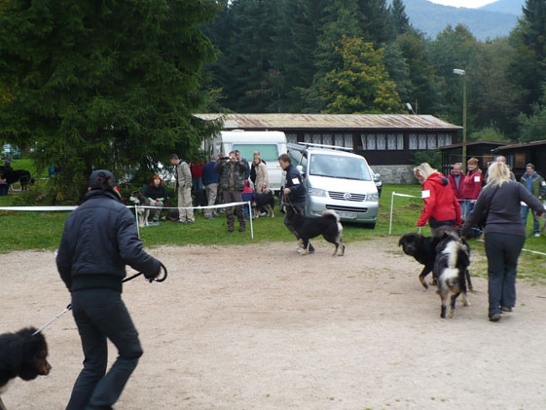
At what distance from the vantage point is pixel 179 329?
7004 mm

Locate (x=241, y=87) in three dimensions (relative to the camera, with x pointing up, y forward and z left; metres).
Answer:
(12.48, 64.04, 3.31)

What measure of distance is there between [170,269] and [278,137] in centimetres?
1080

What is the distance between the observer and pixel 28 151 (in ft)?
65.7

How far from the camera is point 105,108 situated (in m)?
17.9

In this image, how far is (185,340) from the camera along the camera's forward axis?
6576 millimetres

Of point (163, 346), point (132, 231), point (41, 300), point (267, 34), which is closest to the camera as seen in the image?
point (132, 231)

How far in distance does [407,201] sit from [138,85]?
39.0 ft

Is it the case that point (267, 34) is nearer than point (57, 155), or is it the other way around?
point (57, 155)

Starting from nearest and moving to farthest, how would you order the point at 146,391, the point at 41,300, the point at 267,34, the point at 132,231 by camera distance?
the point at 132,231 → the point at 146,391 → the point at 41,300 → the point at 267,34

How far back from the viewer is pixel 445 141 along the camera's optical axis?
42463mm

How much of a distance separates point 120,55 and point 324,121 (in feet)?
71.6

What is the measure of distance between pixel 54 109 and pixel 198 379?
1513cm

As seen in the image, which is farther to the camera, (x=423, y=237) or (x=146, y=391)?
(x=423, y=237)

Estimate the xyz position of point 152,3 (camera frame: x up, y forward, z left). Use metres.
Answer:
(6.15, 18.45, 3.69)

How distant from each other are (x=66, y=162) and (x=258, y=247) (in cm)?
831

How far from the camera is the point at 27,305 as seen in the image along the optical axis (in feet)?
27.0

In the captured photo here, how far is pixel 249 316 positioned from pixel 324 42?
51.8m

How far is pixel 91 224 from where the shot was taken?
13.3 ft

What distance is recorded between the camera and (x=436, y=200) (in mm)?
9285

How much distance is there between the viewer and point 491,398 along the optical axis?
15.8ft

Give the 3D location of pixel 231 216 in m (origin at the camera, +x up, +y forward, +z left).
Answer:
(-0.30, 15.53, 1.08)

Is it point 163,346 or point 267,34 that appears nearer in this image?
point 163,346
